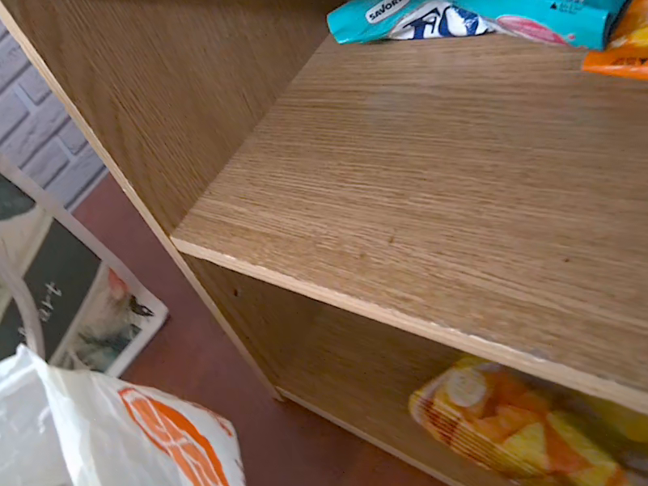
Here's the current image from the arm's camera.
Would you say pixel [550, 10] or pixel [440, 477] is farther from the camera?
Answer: pixel [440, 477]
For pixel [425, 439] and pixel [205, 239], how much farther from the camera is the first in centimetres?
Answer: 6.3
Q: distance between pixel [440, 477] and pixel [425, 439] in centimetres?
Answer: 2.0
